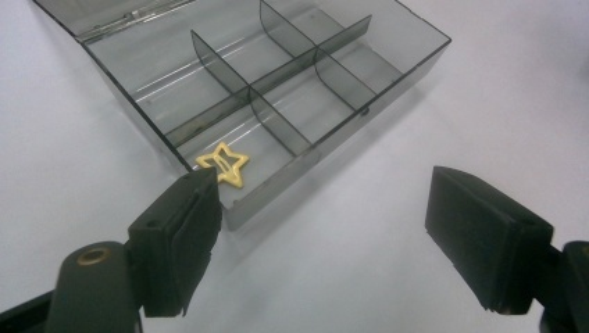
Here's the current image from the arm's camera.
Question: Where in the image can you see the small star clip? If something is missing from the image, reply missing.
Answer: column 224, row 164

Question: From where the camera is, is pixel column 386, row 285 the more distant one compared to pixel column 71, row 21? True or false?
Answer: false

